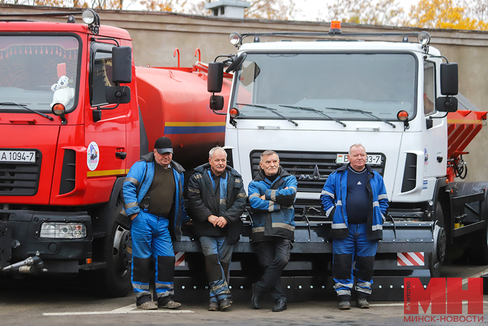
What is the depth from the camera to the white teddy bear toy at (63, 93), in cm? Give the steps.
Edges: (65, 75), (65, 106)
Real span across the view ~ 32.3 cm
Span in pixels = 106 - 75 = 31 px
Focal length ~ 1130 px
Depth = focal length * real span / span in pixels = 1130 * 32.3 / 31 = 1177.4 cm
